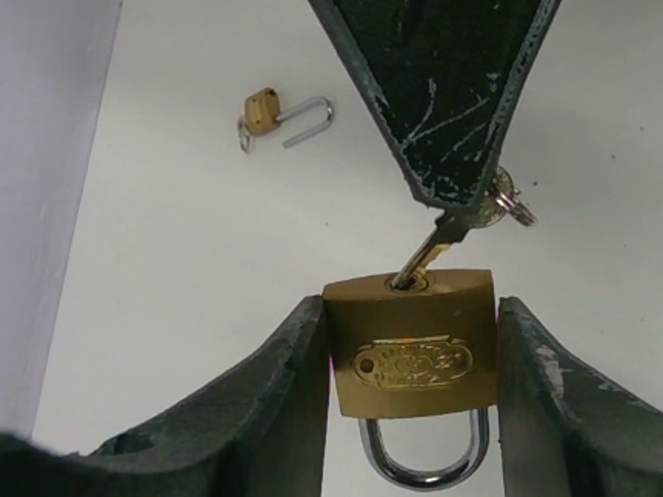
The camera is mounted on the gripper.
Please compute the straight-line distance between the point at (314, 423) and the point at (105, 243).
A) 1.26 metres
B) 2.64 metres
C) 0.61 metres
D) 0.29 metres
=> C
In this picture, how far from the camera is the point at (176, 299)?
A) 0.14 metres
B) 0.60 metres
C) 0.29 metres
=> B
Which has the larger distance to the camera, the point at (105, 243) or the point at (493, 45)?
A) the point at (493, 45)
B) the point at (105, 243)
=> B
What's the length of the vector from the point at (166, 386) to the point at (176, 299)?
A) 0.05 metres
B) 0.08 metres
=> B
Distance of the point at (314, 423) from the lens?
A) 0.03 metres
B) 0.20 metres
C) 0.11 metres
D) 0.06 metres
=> C
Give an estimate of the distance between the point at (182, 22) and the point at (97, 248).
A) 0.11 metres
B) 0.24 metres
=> B
